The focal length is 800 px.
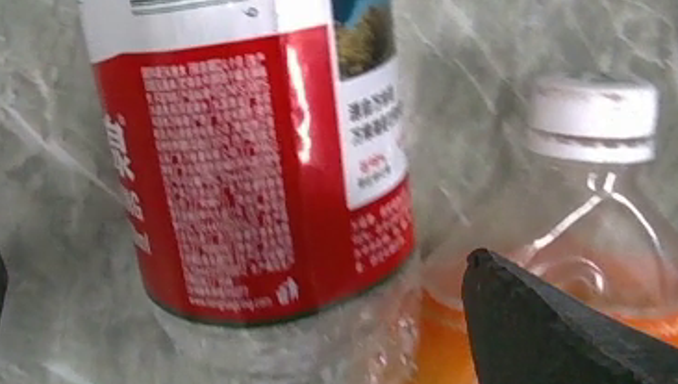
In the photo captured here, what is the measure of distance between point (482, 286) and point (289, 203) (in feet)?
0.120

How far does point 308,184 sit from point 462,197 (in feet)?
0.336

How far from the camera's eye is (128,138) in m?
0.147

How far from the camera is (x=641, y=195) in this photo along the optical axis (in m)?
0.207

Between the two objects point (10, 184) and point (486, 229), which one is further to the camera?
point (486, 229)

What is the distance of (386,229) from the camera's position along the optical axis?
16.0 cm

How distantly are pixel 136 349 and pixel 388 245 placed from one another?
0.278ft

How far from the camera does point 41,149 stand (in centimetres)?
18.4

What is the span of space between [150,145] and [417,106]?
0.326ft

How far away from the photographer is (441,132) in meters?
0.229

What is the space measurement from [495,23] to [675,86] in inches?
2.84

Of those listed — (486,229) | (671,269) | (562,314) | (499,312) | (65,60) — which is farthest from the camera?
(486,229)

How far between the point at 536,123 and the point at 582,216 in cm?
2.5

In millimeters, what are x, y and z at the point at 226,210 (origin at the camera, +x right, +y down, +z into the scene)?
(-21, 3, 144)

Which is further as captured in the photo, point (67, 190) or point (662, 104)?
point (662, 104)

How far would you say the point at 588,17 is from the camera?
24.0 centimetres

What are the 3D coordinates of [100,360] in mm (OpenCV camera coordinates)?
(-62, 44, 205)

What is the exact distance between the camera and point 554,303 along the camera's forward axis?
11.5cm

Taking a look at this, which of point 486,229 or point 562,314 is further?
point 486,229

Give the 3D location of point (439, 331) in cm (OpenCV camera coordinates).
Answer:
(2.3, 3.3, 19.5)

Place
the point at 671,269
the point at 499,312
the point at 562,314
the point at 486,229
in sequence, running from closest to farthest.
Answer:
the point at 562,314
the point at 499,312
the point at 671,269
the point at 486,229

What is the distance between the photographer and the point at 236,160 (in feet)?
0.462

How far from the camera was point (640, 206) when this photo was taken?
0.678ft
